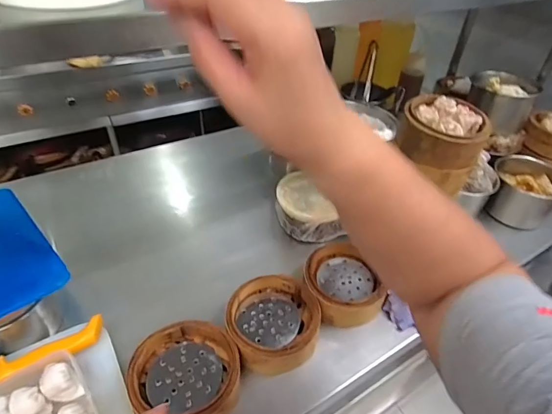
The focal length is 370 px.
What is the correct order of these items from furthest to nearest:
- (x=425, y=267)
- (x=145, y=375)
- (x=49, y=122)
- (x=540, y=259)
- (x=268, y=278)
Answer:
(x=49, y=122) > (x=540, y=259) > (x=268, y=278) > (x=145, y=375) > (x=425, y=267)

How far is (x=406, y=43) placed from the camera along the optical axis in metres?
0.832

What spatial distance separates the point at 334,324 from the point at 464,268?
0.353 metres

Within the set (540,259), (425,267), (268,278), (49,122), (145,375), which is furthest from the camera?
(49,122)

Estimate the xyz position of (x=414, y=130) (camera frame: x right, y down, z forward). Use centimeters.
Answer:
(22.5, -12.3, 58.1)

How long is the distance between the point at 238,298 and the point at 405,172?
0.411m

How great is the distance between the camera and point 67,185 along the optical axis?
867 millimetres

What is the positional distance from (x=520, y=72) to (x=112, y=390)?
41.74 inches

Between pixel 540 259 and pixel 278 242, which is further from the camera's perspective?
pixel 540 259

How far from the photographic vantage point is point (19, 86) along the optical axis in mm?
1667

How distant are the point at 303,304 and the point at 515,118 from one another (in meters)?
0.662

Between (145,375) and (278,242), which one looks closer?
(145,375)

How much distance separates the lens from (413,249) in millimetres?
287

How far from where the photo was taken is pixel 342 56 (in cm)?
87.2

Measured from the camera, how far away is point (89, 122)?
75.20 inches

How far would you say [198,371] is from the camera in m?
0.533

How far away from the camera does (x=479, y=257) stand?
12.26 inches

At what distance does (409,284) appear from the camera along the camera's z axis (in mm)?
300

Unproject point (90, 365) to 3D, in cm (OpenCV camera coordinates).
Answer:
(-26.5, 22.9, 55.2)

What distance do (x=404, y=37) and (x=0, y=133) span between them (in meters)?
1.823

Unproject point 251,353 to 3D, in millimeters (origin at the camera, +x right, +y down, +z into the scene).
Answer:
(-33, 211, 536)

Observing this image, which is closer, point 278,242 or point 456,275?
point 456,275

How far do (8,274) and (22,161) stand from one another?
1.710 metres
